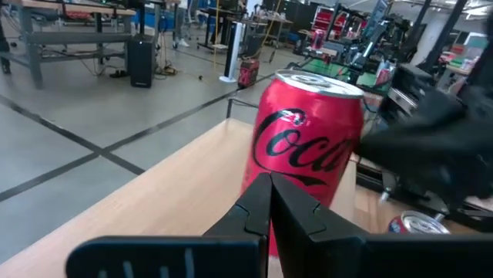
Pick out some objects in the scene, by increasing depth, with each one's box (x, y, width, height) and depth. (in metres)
- gray metal workbench: [0, 0, 135, 89], 2.515 m
- black computer tower: [128, 34, 28, 54], 3.117 m

